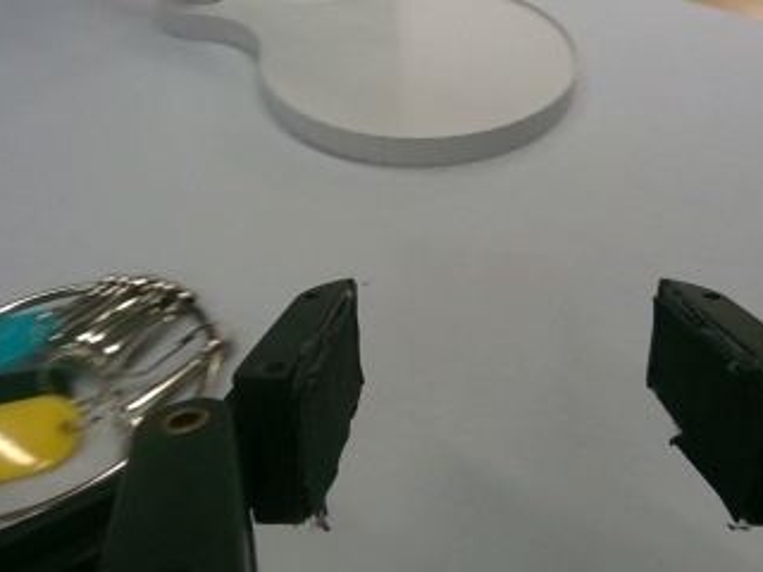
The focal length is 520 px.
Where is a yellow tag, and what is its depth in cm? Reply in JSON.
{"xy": [17, 437], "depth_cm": 15.1}
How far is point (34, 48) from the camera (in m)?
0.295
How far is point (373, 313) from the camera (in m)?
0.189
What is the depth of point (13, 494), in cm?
14.7
